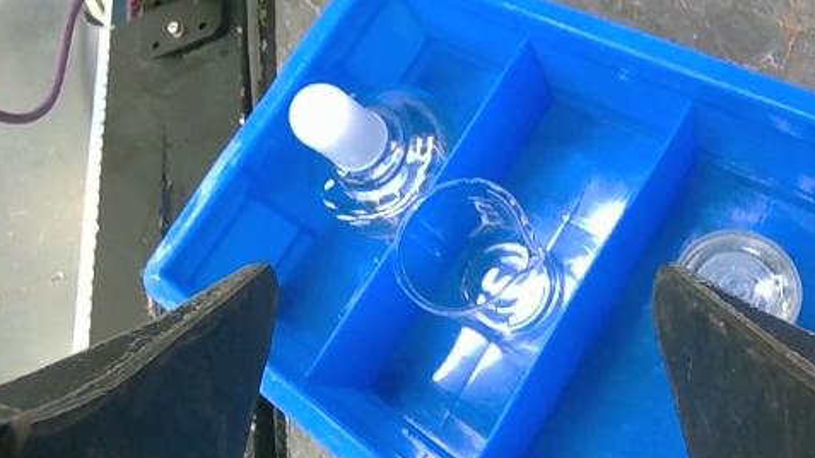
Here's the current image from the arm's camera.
The white cap at (332,123) stays put; if you carried the blue divided tray at (533,452) there, would you move it right or left across the image?
=> left
To be placed on the white cap at (332,123), does the blue divided tray at (533,452) have to go down or up in the frame?
=> up
